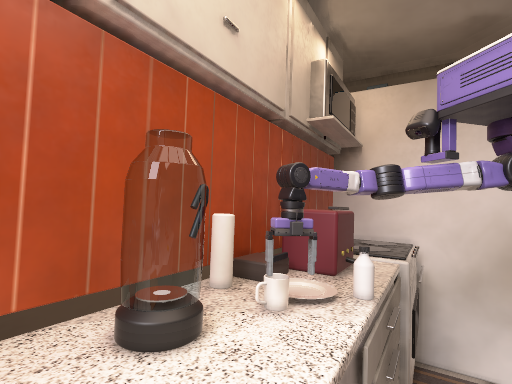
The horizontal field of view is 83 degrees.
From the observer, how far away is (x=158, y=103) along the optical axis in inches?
37.62

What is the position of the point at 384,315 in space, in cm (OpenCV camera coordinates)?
(48.5, 46.6, 109.0)

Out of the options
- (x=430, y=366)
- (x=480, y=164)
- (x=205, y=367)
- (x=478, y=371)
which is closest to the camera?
(x=205, y=367)

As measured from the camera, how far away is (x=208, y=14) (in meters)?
1.08

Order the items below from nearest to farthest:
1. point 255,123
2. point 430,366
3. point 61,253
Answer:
point 61,253, point 255,123, point 430,366

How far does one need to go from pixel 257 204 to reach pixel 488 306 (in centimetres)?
193.8

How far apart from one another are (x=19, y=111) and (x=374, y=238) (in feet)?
8.24

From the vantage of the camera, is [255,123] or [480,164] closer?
[480,164]

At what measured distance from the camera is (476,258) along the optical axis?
214.9cm

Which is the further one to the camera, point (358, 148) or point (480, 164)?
point (358, 148)

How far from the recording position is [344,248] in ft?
4.66

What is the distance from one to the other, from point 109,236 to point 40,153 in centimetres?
27.3

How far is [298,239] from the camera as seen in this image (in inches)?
55.18

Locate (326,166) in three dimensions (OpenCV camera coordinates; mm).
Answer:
(606, -219, 2486)

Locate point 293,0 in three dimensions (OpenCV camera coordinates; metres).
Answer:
(0.228, -1.164, 1.757)

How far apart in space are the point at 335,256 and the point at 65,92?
1155 millimetres

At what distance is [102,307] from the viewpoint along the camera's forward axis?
1.65 meters

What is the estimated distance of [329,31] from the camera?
2.44m

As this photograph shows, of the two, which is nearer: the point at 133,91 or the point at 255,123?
the point at 133,91

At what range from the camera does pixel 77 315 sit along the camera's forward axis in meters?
1.54

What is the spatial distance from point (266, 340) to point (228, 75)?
3.280 feet

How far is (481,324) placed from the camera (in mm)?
2112

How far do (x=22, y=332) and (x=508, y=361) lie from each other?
9.759ft
